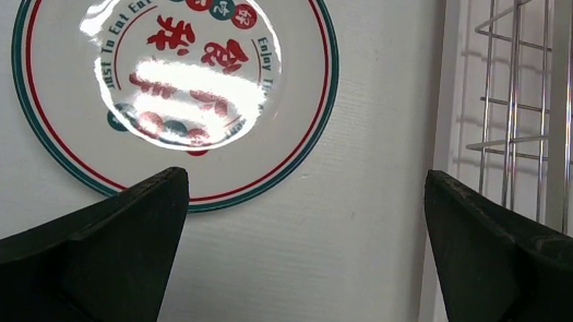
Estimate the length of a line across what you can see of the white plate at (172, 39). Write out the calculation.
Actual span ≈ 20.1 cm
Edges: (15, 24), (335, 89)
Span in the image = sqrt((335 - 15)^2 + (89 - 24)^2) = 327 px
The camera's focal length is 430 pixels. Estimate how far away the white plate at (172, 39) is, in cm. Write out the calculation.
Distance from the camera = focal length * actual span / span in the image = 430 * 20.1 / 327 = 26.4 cm
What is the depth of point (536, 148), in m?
0.37
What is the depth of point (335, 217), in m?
0.32
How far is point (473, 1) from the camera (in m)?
0.37
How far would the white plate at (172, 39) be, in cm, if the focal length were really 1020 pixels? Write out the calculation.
Distance from the camera = focal length * actual span / span in the image = 1020 * 20.1 / 327 = 62.7 cm
